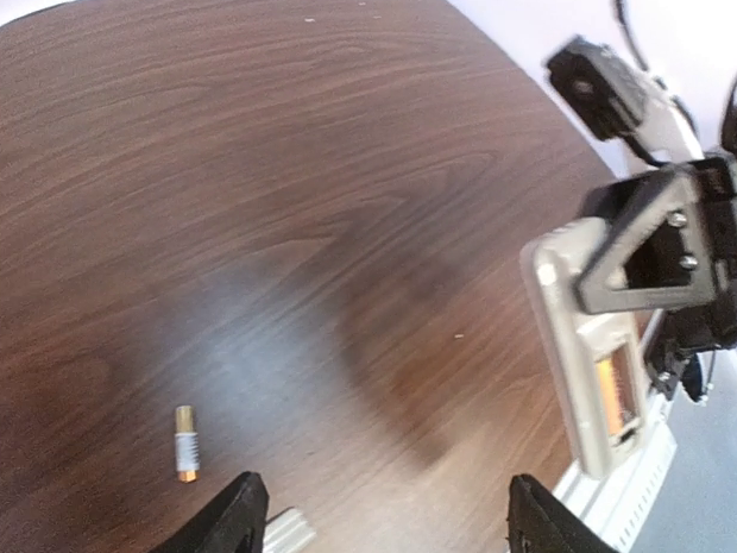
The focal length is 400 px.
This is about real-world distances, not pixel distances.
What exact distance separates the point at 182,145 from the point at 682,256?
0.338 metres

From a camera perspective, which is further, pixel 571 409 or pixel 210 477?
pixel 210 477

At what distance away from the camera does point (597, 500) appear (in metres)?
0.278

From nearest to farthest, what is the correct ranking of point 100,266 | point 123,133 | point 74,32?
point 100,266
point 123,133
point 74,32

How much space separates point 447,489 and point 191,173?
295 millimetres

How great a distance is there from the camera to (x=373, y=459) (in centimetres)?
23.8

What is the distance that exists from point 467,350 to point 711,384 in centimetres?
42.9

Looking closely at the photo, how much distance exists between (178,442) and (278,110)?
28.2 centimetres

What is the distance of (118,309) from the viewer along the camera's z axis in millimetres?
220

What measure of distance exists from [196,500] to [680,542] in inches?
19.49

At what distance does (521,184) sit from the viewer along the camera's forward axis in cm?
41.0

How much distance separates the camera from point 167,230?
0.254 meters

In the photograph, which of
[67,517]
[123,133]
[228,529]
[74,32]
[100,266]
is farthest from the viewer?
[74,32]

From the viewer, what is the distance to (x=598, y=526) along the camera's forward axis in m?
0.266

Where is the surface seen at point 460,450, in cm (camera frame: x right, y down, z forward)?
(6.5, 12.3, 26.0)

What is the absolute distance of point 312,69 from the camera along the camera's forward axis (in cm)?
37.5

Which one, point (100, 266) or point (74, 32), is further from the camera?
point (74, 32)

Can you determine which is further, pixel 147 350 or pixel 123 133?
pixel 123 133

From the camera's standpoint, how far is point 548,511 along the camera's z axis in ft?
0.222

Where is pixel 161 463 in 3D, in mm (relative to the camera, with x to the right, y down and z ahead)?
(-121, 106, 193)

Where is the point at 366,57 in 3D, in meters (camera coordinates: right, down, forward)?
(-0.004, -0.252, 0.416)

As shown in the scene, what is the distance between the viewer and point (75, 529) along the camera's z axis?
156mm

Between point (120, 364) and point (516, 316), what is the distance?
0.304m
